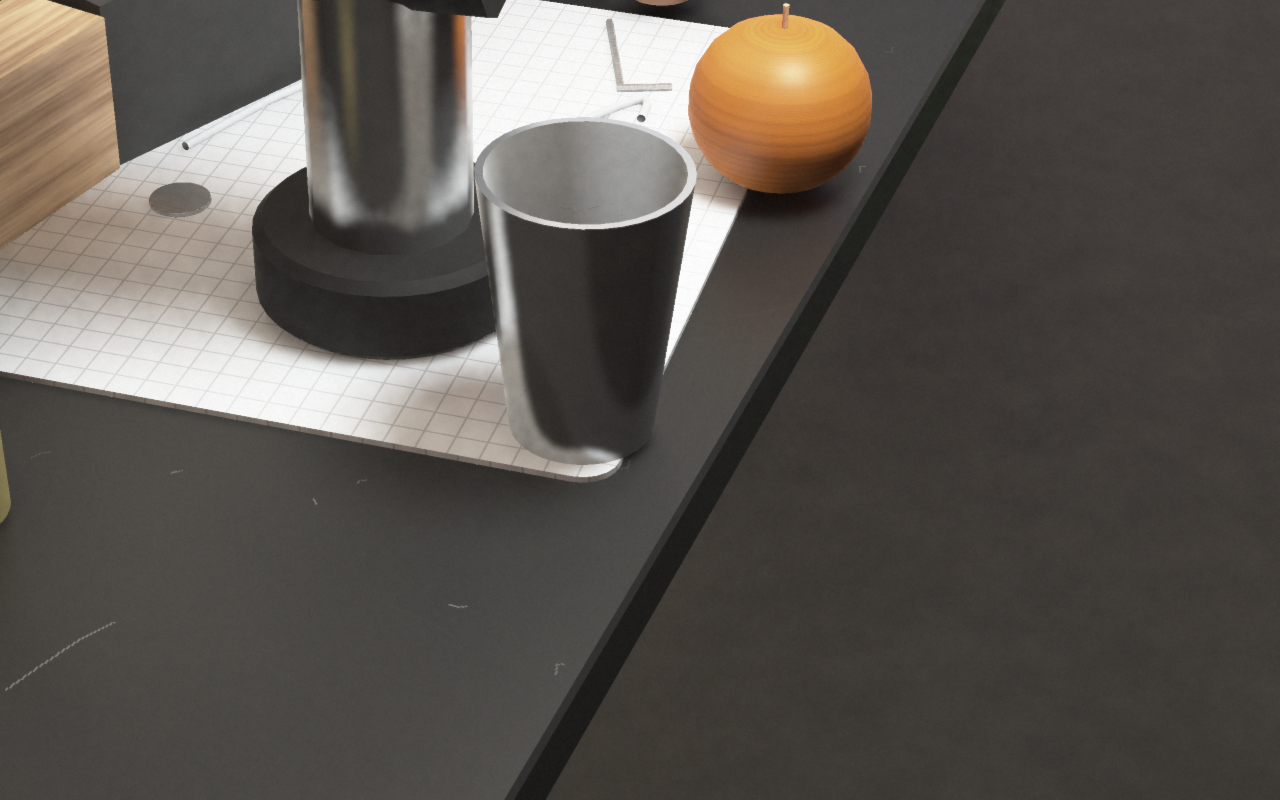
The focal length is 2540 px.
1. Point x=641, y=176 is how far from the coin near x=180, y=199? Give it in cm. Just the number.
24.0
2. Based on this photo, what's the distance between the cup near x=583, y=279 and the hex key near x=618, y=68? Give it in cm. Just the number.
31.7
3. Quick one: depth of point x=815, y=674? Give it in cm. Just the number.
205.7
4. By what amount is the hex key near x=618, y=68 deeper than the cup near x=583, y=279? Give it in cm. Just the number.
29.7
5. How far does the camera sit from the coin near x=180, y=199? Give it in cm. Just the number.
104.9
6. Is point x=537, y=379 nearer to the camera than point x=101, y=243, or the other way round?
point x=537, y=379
7. what is distance of point x=485, y=127 to the camera
Give it in cm. Just the number.
111.0
